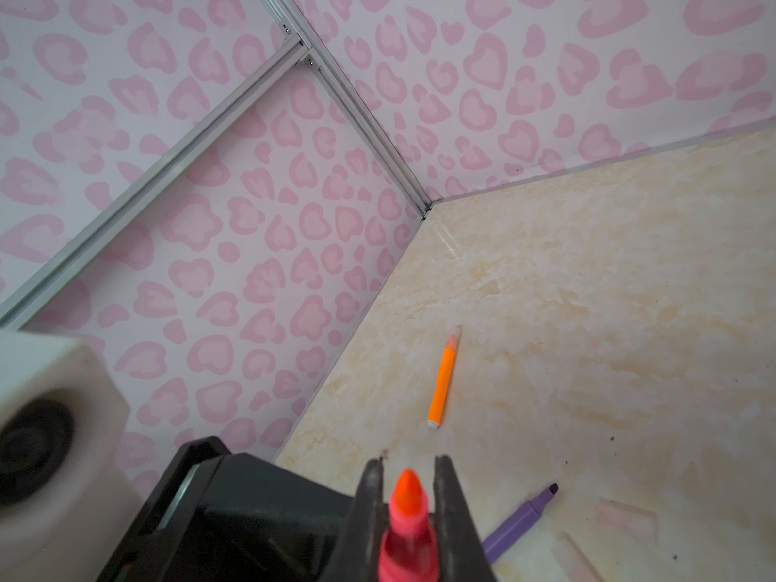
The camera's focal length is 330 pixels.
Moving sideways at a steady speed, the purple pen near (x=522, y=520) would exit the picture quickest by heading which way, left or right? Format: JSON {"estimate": "right"}
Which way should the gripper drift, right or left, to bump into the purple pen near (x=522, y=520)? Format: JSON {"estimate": "right"}
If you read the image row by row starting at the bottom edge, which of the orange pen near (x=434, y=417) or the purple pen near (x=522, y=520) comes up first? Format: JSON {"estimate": "the purple pen"}
